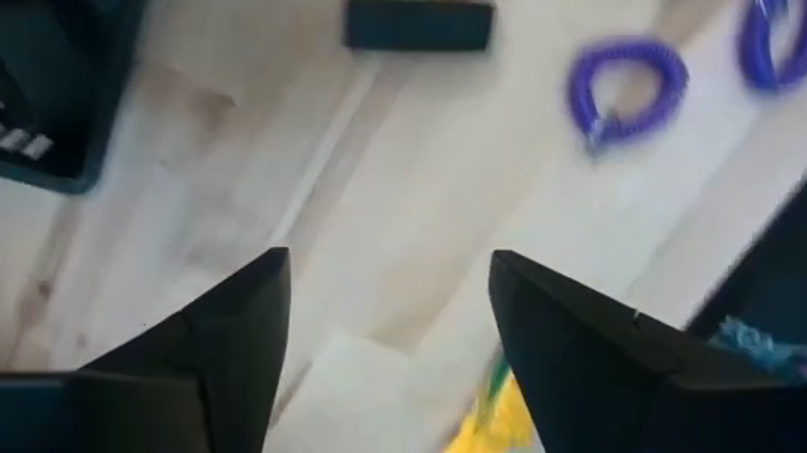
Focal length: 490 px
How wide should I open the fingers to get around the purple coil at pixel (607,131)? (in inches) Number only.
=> 2.1
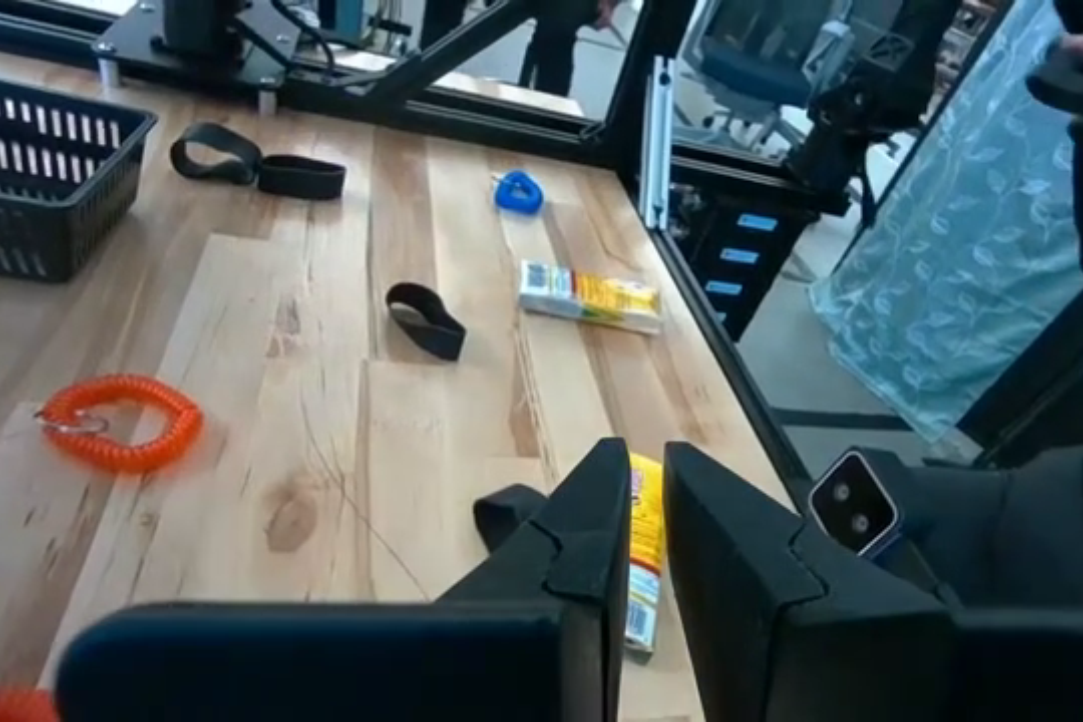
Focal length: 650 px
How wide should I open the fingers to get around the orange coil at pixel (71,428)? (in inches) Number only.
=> 2.3
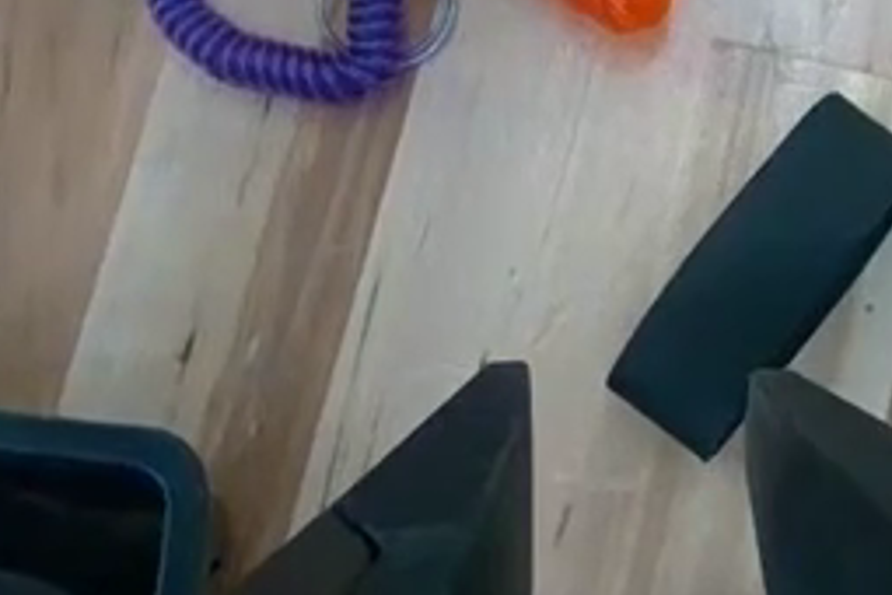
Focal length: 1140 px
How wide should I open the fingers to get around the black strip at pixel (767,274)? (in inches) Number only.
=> 0.8
